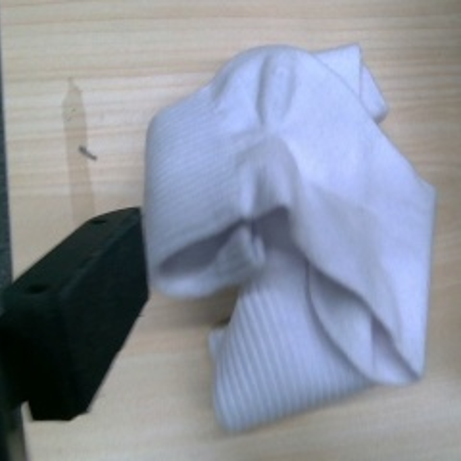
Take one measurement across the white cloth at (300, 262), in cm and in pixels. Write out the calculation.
Physical span ≈ 14.0 cm
Opposite edges: (241, 55), (339, 398)
Apparent span = √((339 - 241)² + (398 - 55)²) = 357 px
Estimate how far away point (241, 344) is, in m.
0.155
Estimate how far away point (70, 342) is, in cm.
6.7
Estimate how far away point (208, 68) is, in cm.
20.3
